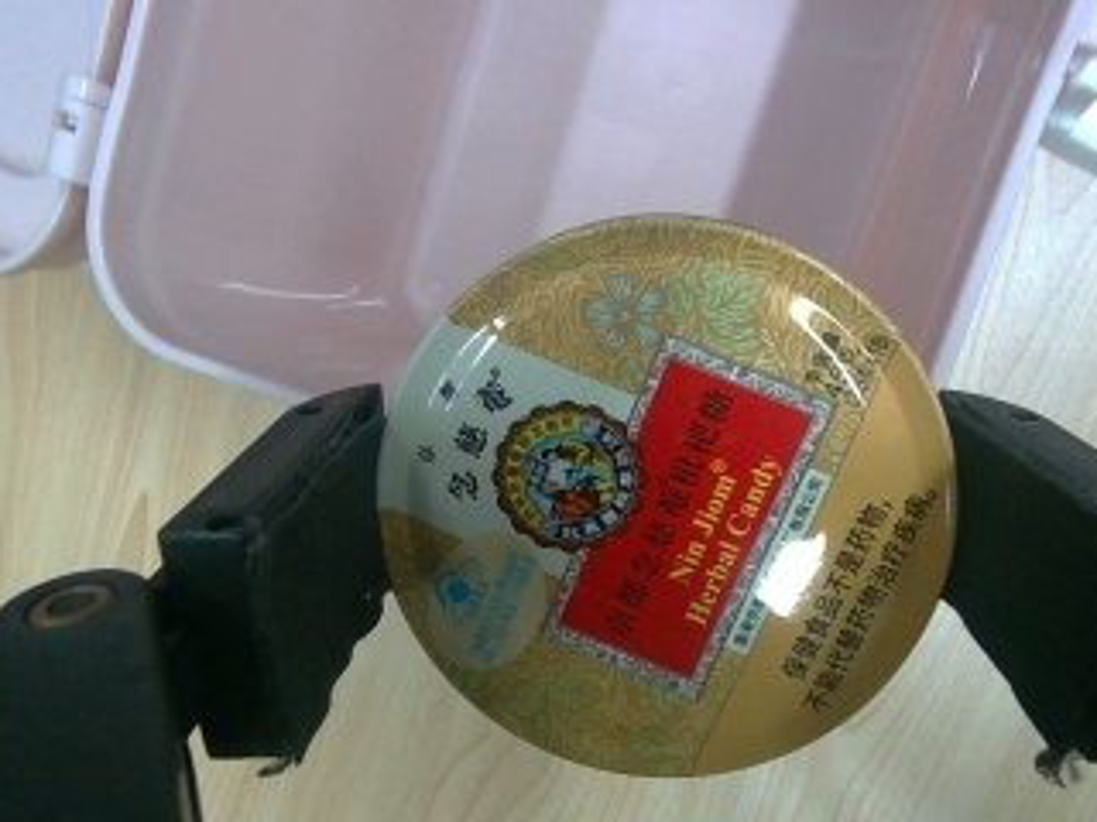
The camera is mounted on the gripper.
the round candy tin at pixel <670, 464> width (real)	6.7 cm
